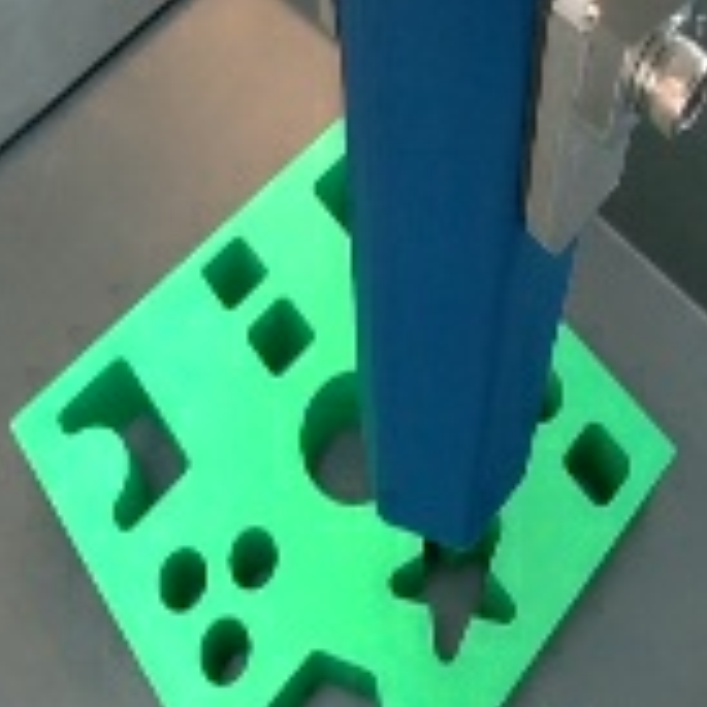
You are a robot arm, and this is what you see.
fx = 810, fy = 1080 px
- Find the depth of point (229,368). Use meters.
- I'd say 0.41 m.
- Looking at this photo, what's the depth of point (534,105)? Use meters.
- It's 0.12 m away.
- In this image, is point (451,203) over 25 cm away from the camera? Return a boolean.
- false
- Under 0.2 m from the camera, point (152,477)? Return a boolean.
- false
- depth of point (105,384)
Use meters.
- Somewhere near 0.42 m.
